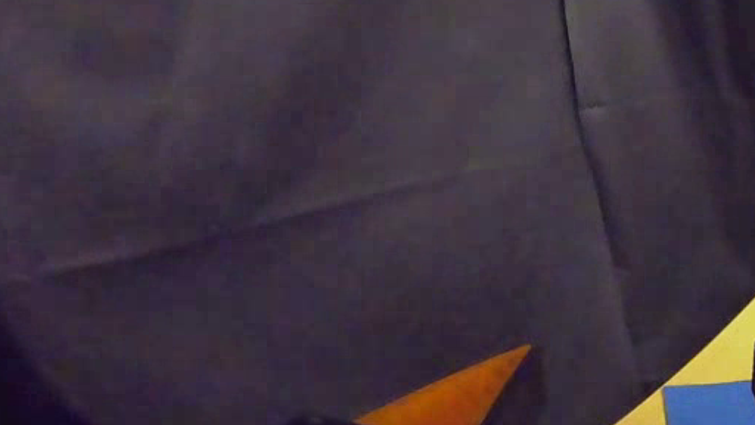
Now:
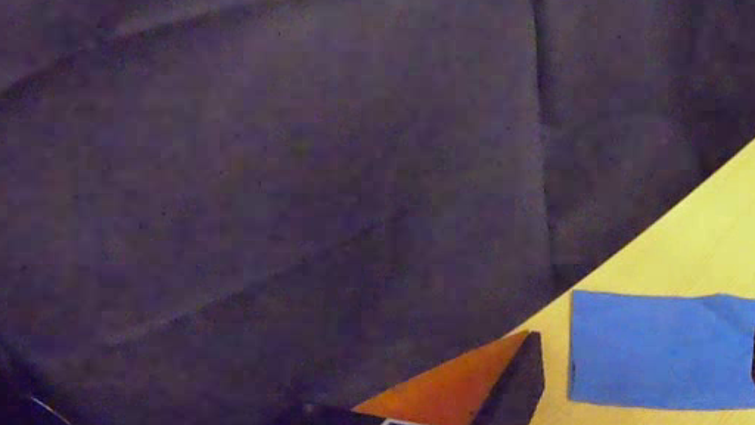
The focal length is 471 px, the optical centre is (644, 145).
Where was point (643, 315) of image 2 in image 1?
[722, 396]
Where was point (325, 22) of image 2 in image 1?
[428, 201]
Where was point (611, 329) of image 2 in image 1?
[698, 409]
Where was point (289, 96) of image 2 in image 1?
[406, 261]
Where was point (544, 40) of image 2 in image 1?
[607, 196]
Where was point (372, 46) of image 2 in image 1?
[470, 217]
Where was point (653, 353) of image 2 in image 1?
out of view
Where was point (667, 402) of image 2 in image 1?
out of view
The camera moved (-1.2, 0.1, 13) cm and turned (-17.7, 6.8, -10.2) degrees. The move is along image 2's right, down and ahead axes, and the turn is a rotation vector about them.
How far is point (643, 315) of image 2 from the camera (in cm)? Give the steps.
In image 1: (722, 396)
Lens distortion: too large to triangulate
Depth ≈ 40.1 cm
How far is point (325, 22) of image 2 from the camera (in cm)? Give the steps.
In image 1: (428, 201)
Lens distortion: too large to triangulate
Depth ≈ 39.7 cm
